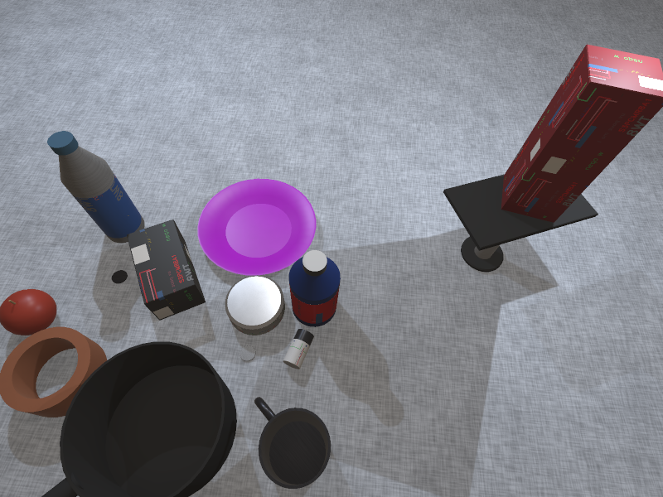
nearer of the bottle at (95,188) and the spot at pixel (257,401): The spot at pixel (257,401)
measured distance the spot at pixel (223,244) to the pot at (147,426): 0.280 metres
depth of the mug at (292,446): 0.489 metres
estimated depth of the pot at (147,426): 0.494 metres
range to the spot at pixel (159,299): 0.524 metres
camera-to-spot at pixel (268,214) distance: 0.673 metres
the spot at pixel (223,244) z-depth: 0.634 metres
